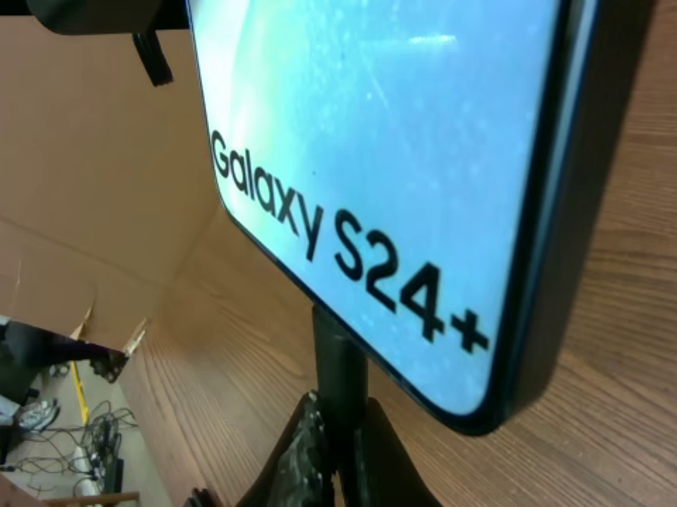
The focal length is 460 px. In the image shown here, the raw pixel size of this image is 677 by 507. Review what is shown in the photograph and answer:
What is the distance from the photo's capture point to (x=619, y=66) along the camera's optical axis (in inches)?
1.31

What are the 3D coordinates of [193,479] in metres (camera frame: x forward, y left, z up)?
(0.631, 0.197, -0.310)

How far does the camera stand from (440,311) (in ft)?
0.152

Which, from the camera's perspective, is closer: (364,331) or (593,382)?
(364,331)

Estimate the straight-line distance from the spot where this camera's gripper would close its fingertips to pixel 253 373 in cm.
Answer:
57.6

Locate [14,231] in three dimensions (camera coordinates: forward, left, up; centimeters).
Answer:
(77.0, 53.5, 3.6)

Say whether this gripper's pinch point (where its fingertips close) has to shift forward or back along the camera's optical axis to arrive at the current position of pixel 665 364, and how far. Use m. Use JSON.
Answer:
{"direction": "forward", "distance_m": 0.231}

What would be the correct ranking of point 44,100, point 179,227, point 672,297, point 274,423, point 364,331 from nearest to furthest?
1. point 364,331
2. point 672,297
3. point 274,423
4. point 44,100
5. point 179,227

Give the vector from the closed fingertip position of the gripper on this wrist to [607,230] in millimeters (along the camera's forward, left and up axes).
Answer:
(300, -235, 55)

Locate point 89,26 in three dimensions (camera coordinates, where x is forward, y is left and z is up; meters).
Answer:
(0.098, 0.053, 0.049)

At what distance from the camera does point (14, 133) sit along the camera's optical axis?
0.724 metres

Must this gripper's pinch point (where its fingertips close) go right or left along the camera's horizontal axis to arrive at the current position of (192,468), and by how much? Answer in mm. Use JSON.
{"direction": "left", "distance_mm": 206}

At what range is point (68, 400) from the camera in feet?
11.407

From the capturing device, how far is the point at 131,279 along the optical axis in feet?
2.928

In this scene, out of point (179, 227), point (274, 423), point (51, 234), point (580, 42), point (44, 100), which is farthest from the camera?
point (179, 227)

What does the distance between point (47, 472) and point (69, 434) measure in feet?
0.861

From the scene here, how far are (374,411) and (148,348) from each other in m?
0.893

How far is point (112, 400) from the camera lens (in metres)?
3.024

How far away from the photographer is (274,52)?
0.064 meters

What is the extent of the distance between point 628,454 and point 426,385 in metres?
0.358

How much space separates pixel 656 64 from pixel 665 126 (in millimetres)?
75

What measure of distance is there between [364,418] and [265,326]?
0.602 m

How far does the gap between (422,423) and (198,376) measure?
419mm

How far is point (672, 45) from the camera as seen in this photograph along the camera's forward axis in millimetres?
424

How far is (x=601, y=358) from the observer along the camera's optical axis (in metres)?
0.356

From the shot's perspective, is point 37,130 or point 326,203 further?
point 37,130

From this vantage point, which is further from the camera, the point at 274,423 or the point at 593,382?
the point at 274,423
